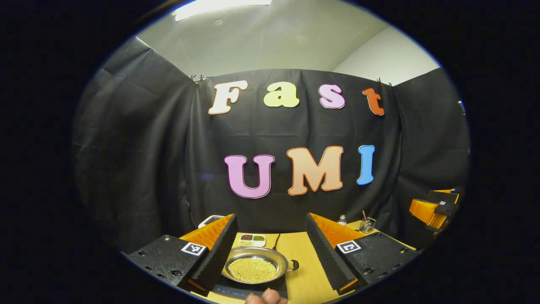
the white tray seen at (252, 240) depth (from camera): 26.4 in
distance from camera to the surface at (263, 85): 33.0 in
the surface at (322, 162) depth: 30.6 in
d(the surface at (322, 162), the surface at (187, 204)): 39.5 in
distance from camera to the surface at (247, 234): 29.4 in
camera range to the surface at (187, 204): 31.7 in
